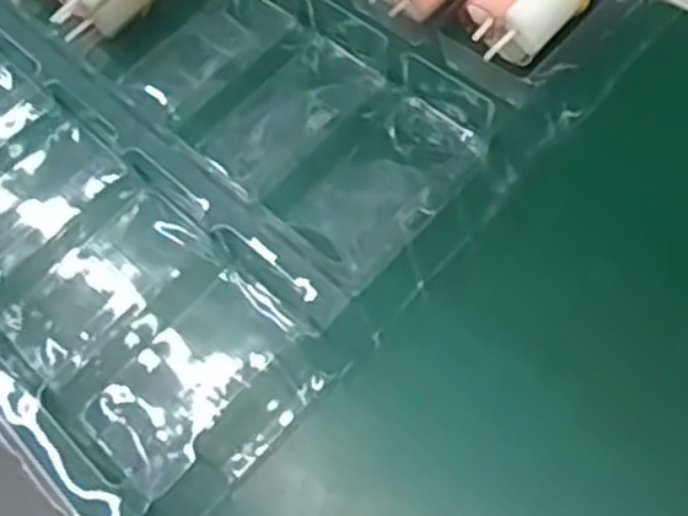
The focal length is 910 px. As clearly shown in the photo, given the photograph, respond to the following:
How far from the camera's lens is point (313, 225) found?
0.335 metres

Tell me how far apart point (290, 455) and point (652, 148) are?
0.173 m

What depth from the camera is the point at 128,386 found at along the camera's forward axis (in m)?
0.318

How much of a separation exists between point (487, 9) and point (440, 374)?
134 millimetres

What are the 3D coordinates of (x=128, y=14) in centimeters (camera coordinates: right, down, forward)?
(-9.1, -10.2, 37.1)

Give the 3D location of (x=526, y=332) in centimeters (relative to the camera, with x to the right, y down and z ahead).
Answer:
(6.3, 2.5, 32.2)

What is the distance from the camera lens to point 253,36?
0.372 m

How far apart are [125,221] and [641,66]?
207 millimetres

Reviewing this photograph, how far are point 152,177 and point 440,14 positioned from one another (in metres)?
0.131

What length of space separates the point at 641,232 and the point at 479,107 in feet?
0.244

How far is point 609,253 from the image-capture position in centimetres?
32.9

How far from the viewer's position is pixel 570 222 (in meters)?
0.331

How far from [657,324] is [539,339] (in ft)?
0.136

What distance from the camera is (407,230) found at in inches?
12.78

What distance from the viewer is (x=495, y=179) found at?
0.331m

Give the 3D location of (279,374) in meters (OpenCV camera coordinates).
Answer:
(-0.021, 0.038, 0.306)

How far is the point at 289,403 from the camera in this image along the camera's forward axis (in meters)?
0.306

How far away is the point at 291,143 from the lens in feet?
1.150

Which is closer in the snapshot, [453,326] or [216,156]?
[453,326]
